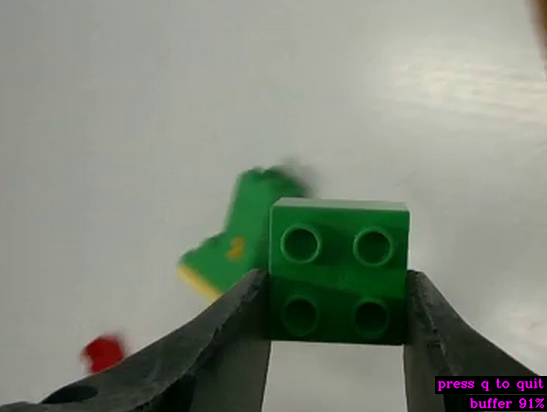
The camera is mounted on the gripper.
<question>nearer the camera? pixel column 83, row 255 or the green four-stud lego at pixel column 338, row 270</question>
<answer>the green four-stud lego at pixel column 338, row 270</answer>
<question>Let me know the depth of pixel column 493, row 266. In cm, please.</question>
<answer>32.4 centimetres</answer>
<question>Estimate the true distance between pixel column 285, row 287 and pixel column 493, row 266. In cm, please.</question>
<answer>22.2 centimetres</answer>
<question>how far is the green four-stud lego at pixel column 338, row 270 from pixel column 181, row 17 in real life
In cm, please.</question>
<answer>41.1 centimetres</answer>
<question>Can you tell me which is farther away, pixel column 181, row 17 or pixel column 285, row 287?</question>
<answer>pixel column 181, row 17</answer>
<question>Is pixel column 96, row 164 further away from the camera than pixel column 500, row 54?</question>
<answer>yep</answer>
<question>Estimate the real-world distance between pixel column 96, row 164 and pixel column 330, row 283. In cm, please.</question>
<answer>50.7 centimetres</answer>
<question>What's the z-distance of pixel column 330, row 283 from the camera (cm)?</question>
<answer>13.5 centimetres</answer>
